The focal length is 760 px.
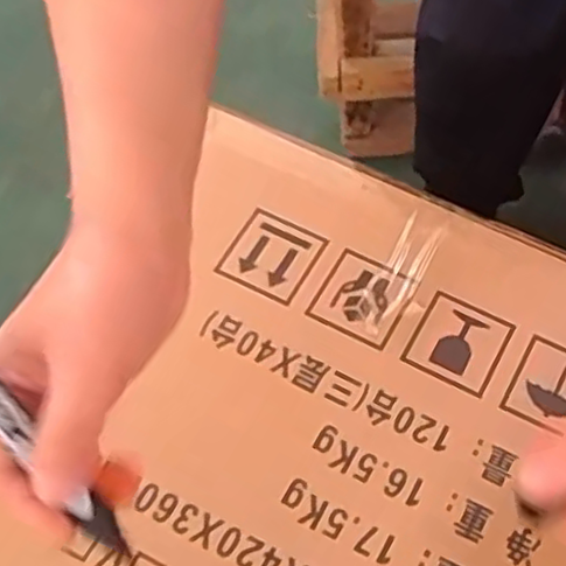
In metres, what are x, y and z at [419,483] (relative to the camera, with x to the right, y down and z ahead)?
(0.077, 0.113, 0.412)

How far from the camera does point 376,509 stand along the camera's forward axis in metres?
0.41

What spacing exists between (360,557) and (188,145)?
0.23m

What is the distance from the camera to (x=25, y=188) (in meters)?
1.08

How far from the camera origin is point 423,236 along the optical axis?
488 millimetres

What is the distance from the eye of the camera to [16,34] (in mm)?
1167

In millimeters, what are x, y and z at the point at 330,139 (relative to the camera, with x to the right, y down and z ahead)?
(70, -195, 1068)

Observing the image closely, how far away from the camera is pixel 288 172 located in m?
0.53

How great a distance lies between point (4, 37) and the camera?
46.23 inches

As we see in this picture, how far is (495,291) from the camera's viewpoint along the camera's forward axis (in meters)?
0.47

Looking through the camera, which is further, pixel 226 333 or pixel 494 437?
pixel 226 333

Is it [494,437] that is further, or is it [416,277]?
[416,277]

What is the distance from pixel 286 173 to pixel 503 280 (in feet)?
0.54

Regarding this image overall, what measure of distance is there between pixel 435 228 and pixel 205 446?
20.0 centimetres

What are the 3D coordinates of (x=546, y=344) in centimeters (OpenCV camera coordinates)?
(16.1, 3.7, 44.5)

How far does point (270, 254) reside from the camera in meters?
0.49

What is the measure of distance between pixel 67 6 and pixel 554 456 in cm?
26.4

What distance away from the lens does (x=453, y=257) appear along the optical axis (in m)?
0.48

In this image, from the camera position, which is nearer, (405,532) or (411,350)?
(405,532)

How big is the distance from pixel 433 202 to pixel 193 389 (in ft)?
0.65
